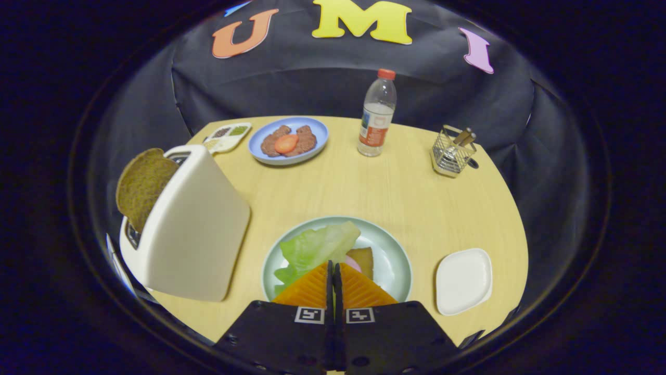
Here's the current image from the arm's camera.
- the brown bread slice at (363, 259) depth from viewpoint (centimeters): 22
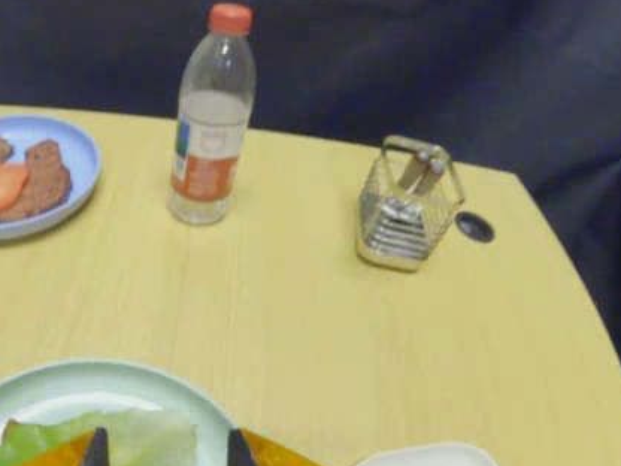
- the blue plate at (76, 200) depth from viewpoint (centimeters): 41
